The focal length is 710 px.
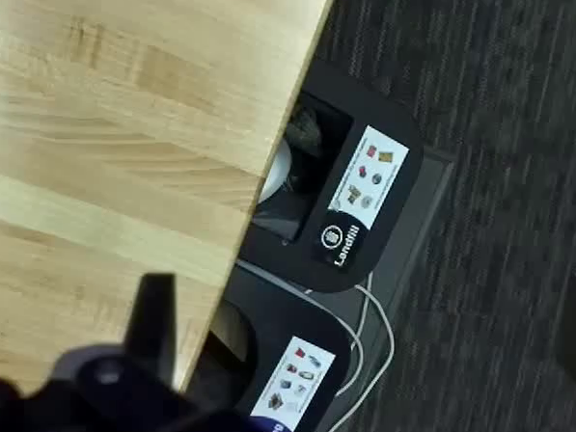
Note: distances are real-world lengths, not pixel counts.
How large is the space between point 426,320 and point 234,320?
766 millimetres

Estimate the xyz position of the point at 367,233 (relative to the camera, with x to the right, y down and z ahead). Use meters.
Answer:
(0.116, 0.026, 1.054)

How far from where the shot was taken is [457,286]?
1.680m

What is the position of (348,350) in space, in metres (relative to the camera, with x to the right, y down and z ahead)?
(0.088, 0.198, 1.044)

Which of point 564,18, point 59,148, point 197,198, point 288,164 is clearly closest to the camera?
point 59,148

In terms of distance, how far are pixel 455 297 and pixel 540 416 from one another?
1.402 feet

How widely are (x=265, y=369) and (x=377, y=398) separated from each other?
0.727 metres

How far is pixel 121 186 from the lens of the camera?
1.437 ft

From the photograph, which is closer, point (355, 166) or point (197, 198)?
point (197, 198)

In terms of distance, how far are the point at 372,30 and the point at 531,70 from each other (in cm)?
40.1

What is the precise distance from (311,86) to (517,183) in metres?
0.859

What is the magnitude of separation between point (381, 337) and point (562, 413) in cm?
58.2

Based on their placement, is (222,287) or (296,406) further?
(296,406)

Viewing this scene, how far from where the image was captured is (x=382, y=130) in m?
1.047

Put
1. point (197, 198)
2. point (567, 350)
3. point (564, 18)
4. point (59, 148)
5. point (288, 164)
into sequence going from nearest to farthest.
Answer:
point (567, 350), point (59, 148), point (197, 198), point (288, 164), point (564, 18)

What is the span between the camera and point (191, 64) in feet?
1.440

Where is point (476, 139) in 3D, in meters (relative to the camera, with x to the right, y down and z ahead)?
(0.423, -0.174, 1.636)

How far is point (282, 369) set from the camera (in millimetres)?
1008

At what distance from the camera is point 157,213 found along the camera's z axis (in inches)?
17.71

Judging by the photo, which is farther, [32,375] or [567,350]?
[32,375]

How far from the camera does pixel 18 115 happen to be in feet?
1.341

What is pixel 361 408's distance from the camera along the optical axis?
165.4 cm

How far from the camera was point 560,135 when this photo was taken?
1.707 meters
